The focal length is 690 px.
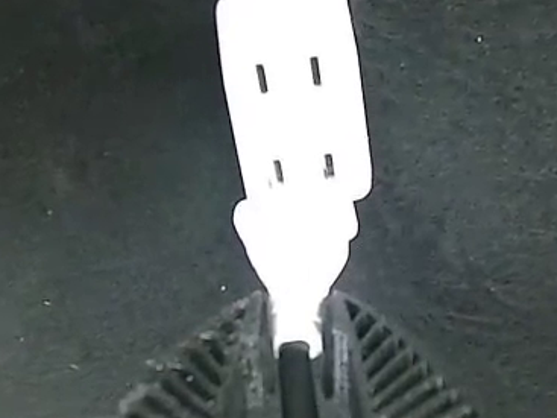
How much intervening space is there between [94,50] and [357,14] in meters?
0.063

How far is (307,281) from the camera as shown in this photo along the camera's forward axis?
137 millimetres

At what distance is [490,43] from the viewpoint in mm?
163

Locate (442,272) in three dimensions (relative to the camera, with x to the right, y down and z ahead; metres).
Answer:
(0.046, 0.018, 0.190)

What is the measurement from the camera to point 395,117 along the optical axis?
0.565 ft

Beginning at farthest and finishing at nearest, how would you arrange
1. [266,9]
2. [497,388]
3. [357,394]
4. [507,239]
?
[497,388]
[507,239]
[266,9]
[357,394]

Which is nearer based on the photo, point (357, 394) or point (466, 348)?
point (357, 394)

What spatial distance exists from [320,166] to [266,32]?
0.030 m

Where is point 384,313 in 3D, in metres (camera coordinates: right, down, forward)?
(0.031, 0.030, 0.197)

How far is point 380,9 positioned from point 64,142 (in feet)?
0.281

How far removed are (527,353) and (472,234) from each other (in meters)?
0.044

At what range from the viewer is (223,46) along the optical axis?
5.76 inches

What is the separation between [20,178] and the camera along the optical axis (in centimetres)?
18.7

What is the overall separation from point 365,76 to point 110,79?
0.204 ft

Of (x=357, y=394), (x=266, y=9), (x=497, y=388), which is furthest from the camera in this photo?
(x=497, y=388)

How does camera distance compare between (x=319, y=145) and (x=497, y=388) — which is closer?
(x=319, y=145)

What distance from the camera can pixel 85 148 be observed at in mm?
182

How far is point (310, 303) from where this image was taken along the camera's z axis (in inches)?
5.29

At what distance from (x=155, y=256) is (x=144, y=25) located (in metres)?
0.062

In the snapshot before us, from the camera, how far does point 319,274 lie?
138mm

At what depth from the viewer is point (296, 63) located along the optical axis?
145mm

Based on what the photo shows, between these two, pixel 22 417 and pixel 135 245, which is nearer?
pixel 135 245

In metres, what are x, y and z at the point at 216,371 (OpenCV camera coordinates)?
(-0.010, 0.026, 0.110)
